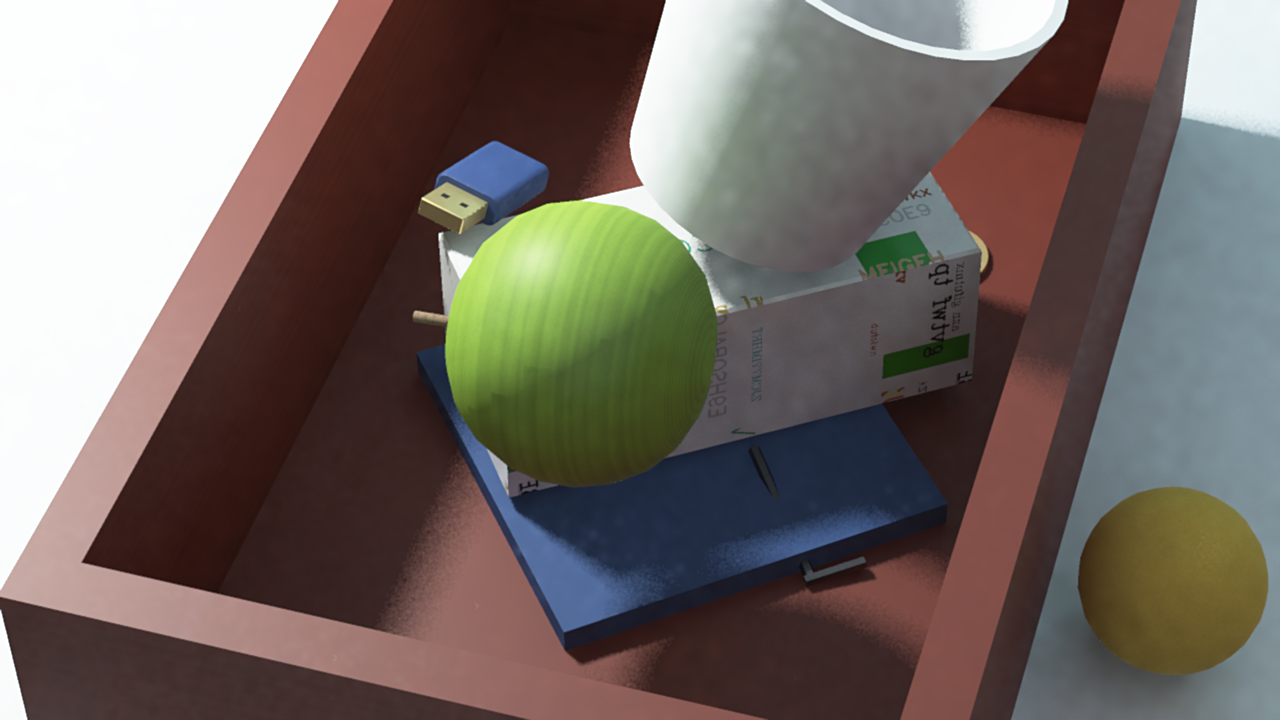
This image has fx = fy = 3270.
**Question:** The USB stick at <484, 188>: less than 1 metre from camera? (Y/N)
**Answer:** Y

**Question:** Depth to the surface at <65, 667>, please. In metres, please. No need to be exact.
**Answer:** 0.69 metres

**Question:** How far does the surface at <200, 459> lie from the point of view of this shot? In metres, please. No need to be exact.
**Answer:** 0.74 metres

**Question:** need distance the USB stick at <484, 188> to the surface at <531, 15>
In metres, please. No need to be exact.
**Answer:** 0.14 metres

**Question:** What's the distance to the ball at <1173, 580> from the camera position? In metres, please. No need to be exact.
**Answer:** 0.72 metres

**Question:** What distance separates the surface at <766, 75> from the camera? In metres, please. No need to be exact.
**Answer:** 0.71 metres

